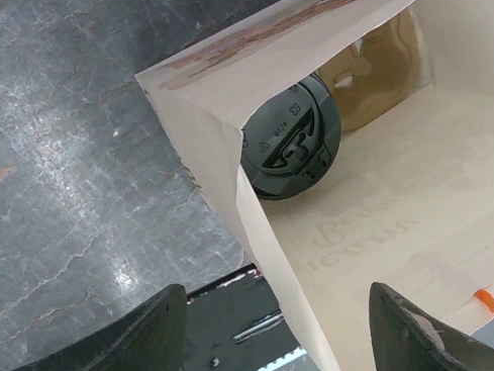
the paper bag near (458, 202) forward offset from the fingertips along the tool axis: 7.8 cm
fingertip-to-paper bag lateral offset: right: 9.5 cm
